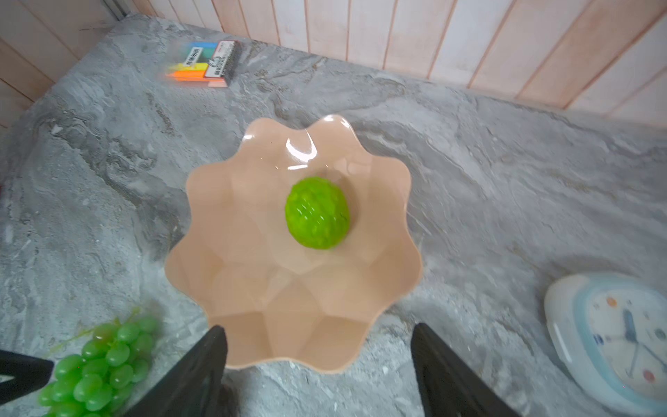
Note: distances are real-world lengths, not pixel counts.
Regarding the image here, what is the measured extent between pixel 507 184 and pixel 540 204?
0.041 meters

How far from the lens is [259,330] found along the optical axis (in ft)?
0.720

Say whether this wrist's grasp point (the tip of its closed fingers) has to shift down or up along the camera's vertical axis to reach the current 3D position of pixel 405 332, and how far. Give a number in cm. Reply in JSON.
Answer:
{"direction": "down", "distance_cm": 7.6}

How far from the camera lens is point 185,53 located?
46.4 centimetres

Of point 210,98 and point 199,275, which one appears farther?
point 210,98

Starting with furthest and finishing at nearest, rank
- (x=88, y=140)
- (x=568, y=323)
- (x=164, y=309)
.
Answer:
1. (x=88, y=140)
2. (x=164, y=309)
3. (x=568, y=323)

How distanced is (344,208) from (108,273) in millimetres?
320

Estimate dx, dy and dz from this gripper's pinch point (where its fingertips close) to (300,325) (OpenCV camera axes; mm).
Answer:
(-20, 58, 132)

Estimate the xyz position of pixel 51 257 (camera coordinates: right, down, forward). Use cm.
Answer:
(-37.2, 6.7, 32.3)

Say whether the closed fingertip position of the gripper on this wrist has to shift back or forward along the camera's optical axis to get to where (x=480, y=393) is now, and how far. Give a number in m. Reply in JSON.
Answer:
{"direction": "back", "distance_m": 0.031}

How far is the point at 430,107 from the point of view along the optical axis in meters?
0.356

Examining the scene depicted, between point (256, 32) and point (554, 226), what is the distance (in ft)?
1.864

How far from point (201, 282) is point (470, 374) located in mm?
237

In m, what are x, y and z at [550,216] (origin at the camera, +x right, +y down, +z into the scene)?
(0.275, 0.012, 0.278)

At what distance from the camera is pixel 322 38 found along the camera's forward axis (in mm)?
423

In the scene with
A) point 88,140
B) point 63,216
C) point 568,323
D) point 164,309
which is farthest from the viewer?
point 88,140

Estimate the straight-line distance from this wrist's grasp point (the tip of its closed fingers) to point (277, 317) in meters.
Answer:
0.152

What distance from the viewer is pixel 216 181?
10.82 inches

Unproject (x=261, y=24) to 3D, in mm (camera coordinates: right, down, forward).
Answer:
(-113, -329, 454)

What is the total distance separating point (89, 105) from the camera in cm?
43.6

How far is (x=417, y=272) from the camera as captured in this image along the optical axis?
20.5 cm

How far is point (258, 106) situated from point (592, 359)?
18.79 inches

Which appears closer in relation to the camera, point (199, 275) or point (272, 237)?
point (199, 275)

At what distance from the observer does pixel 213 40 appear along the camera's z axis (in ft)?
1.551

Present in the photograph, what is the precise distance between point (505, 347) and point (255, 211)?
0.303 meters

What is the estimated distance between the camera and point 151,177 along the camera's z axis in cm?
35.8

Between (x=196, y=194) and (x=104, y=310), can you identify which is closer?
(x=196, y=194)
